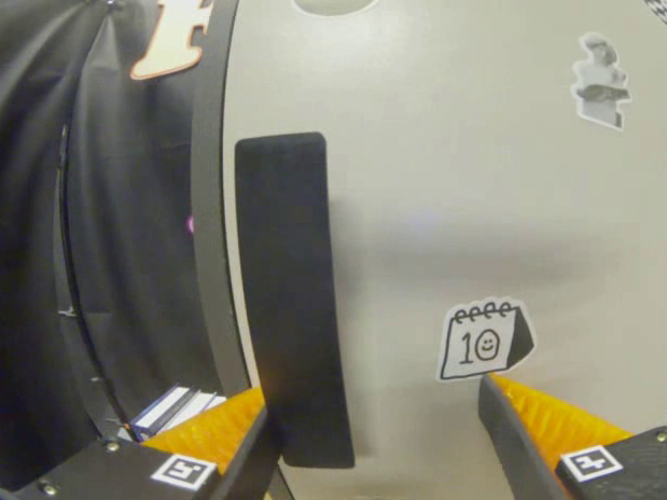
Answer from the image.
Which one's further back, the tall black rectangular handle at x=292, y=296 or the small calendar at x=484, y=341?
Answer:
small calendar
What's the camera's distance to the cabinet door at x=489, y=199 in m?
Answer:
0.126
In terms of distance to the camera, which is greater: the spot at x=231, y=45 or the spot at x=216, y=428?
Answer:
spot at x=231, y=45
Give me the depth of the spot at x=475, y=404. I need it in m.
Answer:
0.139
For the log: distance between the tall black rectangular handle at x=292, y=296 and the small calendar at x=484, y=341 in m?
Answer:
0.085
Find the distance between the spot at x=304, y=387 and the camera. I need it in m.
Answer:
0.110
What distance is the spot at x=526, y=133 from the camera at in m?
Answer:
0.121
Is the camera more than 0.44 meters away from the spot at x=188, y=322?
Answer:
Yes
